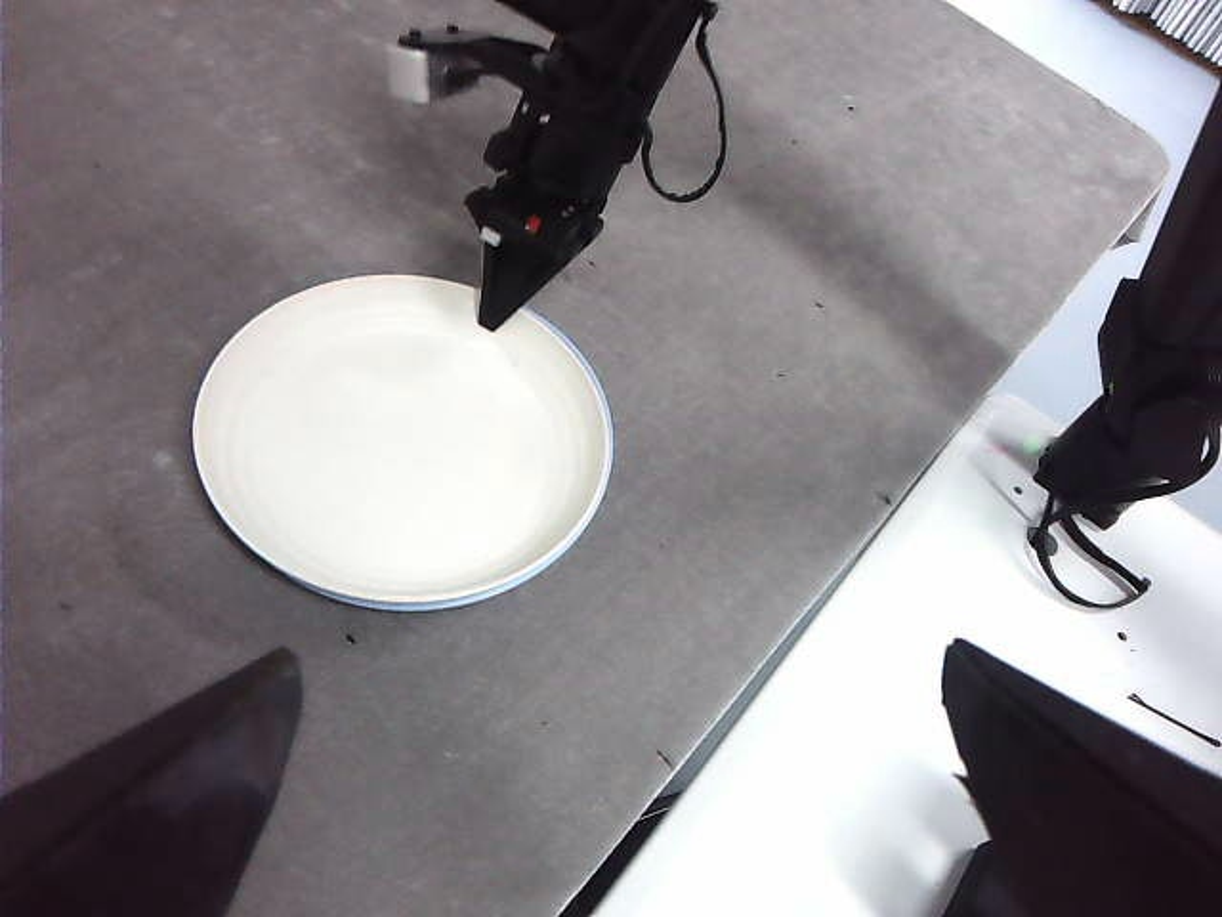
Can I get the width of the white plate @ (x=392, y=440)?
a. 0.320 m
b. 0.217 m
b
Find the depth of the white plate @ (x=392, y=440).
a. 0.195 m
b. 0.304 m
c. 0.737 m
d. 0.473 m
d
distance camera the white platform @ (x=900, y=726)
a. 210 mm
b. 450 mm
b
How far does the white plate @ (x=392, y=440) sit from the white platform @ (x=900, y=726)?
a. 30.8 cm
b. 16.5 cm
a
